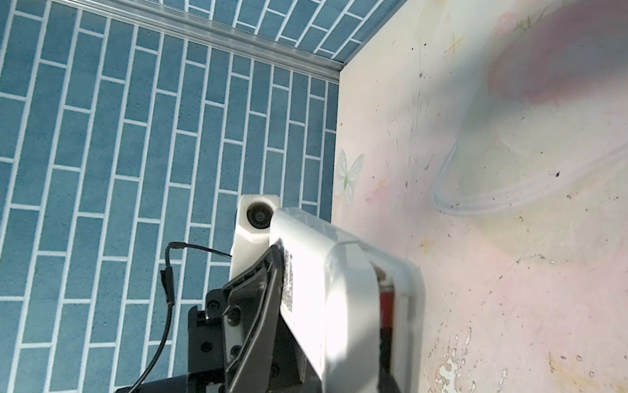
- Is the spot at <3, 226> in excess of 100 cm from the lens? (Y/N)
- N
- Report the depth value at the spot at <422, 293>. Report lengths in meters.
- 0.089 m from the camera.
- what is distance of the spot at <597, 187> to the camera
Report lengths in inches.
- That's 8.8 in.
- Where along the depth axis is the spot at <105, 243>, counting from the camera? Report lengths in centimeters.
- Roughly 58.4 cm from the viewpoint.
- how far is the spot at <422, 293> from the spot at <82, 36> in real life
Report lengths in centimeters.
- approx 71.6 cm
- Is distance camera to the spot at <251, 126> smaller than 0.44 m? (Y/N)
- N
